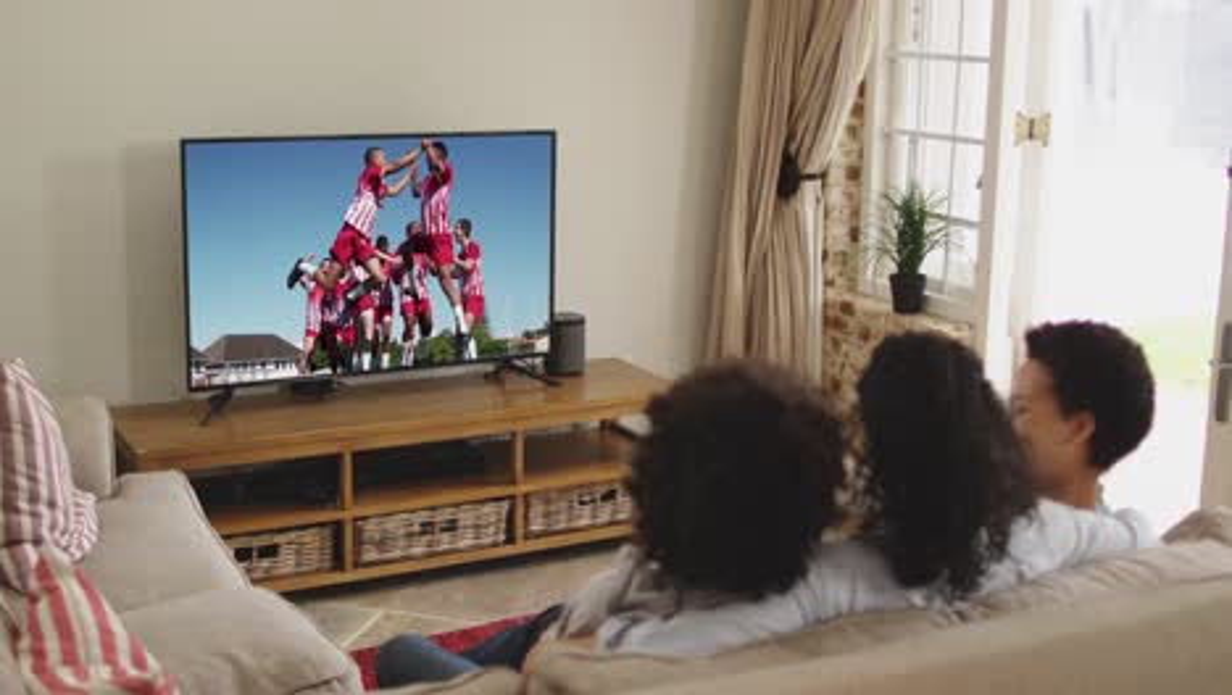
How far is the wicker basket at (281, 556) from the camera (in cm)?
430.5
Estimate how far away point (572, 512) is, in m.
4.719
